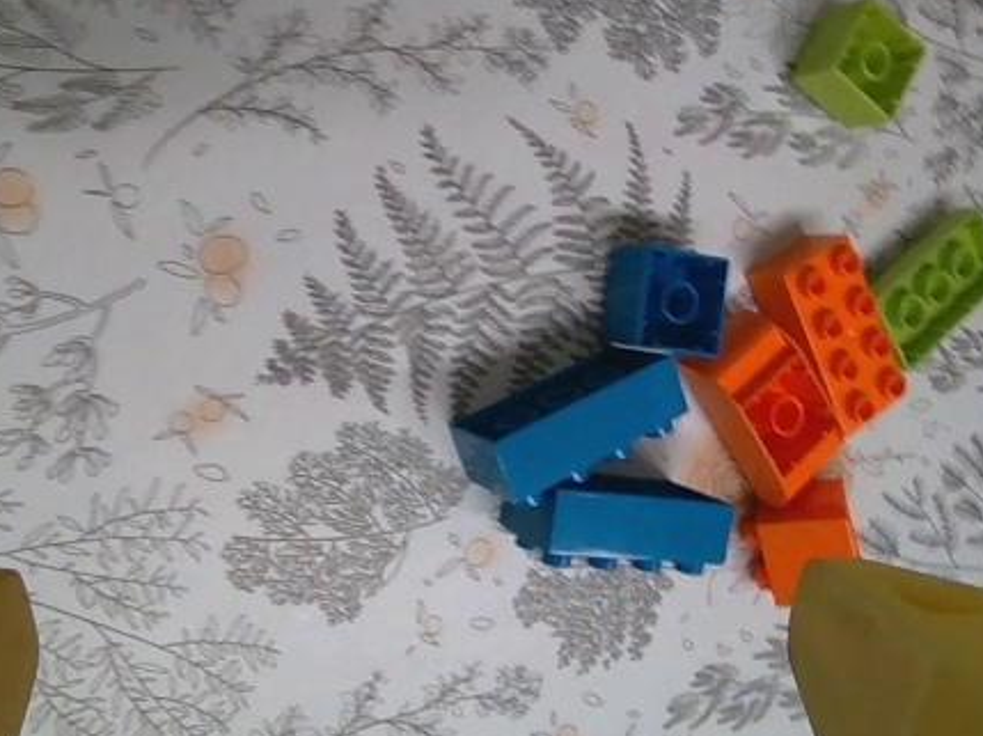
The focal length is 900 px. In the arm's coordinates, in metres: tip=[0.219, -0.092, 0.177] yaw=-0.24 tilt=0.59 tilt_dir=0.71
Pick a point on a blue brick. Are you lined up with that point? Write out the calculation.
Blue brick: pixel (608, 521)
Where the gripper would land: (194, 414)
Gap right in the image ≈ 0.114 m
Gap up in the image ≈ -0.035 m
Image right, in the arm's axes = (cos(yaw), sin(yaw)) = (cos(-0.24), sin(-0.24)) = (0.971, -0.238)
Image up, in the arm's axes = (-sin(yaw), cos(yaw)) = (0.238, 0.971)
Move = gap right × image right + gap up × image up = 0.114 × (0.971, -0.238) + (-0.035) × (0.238, 0.971) = (0.102, -0.061) m
Goal = tip + move = (0.219, -0.092) + (0.102, -0.061) = (0.321, -0.153) m
Distance to move = √(0.102² + (-0.061)²) = 0.119 m
Lined up (within 0.02 m)? 0.119 ≥ 0.02, so no
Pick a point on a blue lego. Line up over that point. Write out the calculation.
Blue lego: pixel (541, 436)
Where the gripper would land: (194, 414)
Gap right in the image ≈ 0.092 m
Gap up in the image ≈ -0.008 m
Image right, in the arm's axes = (cos(yaw), sin(yaw)) = (cos(-0.24), sin(-0.24)) = (0.971, -0.238)
Image up, in the arm's axes = (-sin(yaw), cos(yaw)) = (0.238, 0.971)
Move = gap right × image right + gap up × image up = 0.092 × (0.971, -0.238) + (-0.008) × (0.238, 0.971) = (0.087, -0.030) m
Goal = tip + move = (0.219, -0.092) + (0.087, -0.030) = (0.306, -0.122) m
Distance to move = √(0.087² + (-0.030)²) = 0.092 m
Lined up before moving (within 0.02 m)? 0.092 ≥ 0.02, so no
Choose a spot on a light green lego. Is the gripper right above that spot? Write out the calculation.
Light green lego: pixel (858, 63)
Where the gripper would land: (194, 414)
Gap right in the image ≈ 0.221 m
Gap up in the image ≈ 0.108 m
Image right, in the arm's axes = (cos(yaw), sin(yaw)) = (cos(-0.24), sin(-0.24)) = (0.971, -0.238)
Image up, in the arm's axes = (-sin(yaw), cos(yaw)) = (0.238, 0.971)
Move = gap right × image right + gap up × image up = 0.221 × (0.971, -0.238) + 0.108 × (0.238, 0.971) = (0.240, 0.052) m
Goal = tip + move = (0.219, -0.092) + (0.240, 0.052) = (0.459, -0.040) m
Distance to move = √(0.240² + 0.052²) = 0.246 m
Lined up (within 0.02 m)? 0.246 ≥ 0.02, so no
